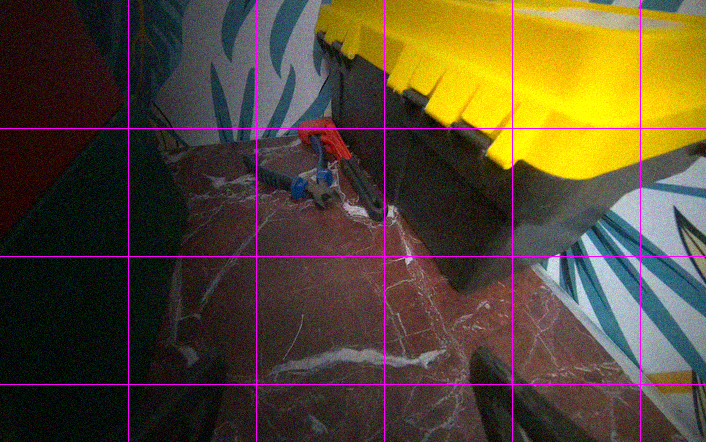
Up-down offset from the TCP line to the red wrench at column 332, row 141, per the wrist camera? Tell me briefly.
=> A correction of 1.9 cm up.
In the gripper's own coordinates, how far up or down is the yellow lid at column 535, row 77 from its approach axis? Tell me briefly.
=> 9.1 cm up.
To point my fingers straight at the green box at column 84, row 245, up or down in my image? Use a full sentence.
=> Go up to aim at the green box at column 84, row 245.
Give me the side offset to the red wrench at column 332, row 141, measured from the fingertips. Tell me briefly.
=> For the red wrench at column 332, row 141: 2.5 cm left.
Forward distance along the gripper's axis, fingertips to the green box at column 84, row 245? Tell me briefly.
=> 5.0 cm more.
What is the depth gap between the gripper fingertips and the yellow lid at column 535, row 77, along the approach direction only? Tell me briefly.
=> That'd be 7.4 cm.
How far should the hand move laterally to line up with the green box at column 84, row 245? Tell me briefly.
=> Roughly 14.3 cm left.
